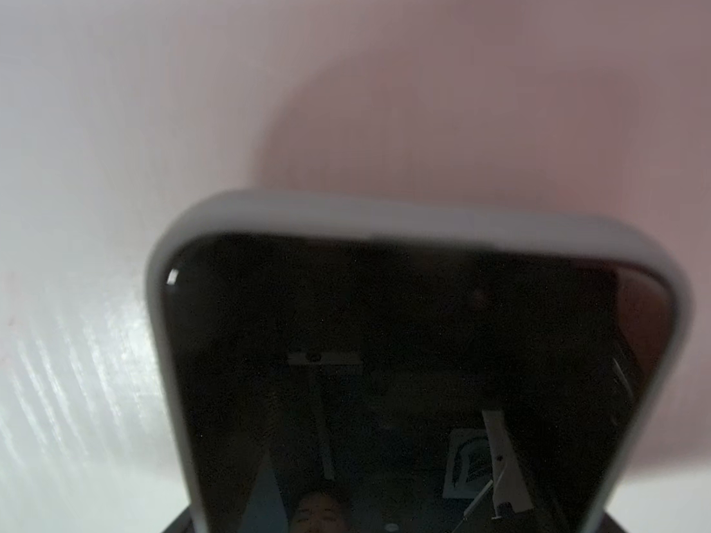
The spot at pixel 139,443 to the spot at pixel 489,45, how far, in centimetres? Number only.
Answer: 10.4
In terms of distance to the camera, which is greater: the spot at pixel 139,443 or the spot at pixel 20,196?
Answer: spot at pixel 139,443
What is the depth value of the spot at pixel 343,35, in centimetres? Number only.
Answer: 6.6
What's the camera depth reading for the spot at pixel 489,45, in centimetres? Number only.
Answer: 6.6
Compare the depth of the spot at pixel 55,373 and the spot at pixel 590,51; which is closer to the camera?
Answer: spot at pixel 590,51
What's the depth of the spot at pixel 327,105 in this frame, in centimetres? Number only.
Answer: 7.1
